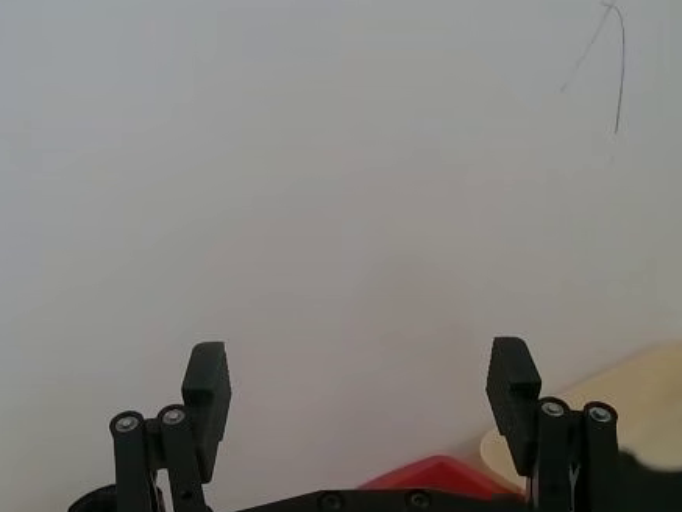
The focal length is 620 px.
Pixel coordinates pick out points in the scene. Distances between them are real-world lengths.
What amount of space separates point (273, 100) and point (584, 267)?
13.22 inches

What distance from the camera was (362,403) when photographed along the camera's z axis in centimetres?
45.6

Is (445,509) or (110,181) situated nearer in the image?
(445,509)

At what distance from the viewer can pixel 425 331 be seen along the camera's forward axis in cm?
48.0

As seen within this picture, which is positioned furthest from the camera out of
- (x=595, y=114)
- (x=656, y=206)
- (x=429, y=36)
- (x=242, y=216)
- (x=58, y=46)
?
(x=656, y=206)

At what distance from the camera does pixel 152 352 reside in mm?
359

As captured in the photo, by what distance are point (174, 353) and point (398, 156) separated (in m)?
0.20

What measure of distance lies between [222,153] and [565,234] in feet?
1.04

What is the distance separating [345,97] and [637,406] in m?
0.47

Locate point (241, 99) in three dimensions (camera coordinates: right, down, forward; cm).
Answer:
(-5.8, -9.0, 36.1)

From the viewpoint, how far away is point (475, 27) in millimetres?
438

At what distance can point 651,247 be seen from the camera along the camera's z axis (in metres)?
0.60

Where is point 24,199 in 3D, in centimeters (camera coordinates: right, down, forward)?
(-16.0, -2.9, 31.2)

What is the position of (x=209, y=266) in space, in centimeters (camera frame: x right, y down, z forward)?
(-7.9, 0.6, 37.3)

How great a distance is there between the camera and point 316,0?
14.67 inches

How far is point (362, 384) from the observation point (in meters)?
0.45

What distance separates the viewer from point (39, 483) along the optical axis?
0.33m

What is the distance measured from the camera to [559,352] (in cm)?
56.8

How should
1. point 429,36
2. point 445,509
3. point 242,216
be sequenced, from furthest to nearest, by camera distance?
point 429,36 > point 242,216 > point 445,509

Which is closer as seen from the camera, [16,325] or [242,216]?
[16,325]

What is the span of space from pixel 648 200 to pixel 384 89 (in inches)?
12.52

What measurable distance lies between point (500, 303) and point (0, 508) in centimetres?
38.2

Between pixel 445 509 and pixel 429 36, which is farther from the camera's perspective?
pixel 429 36
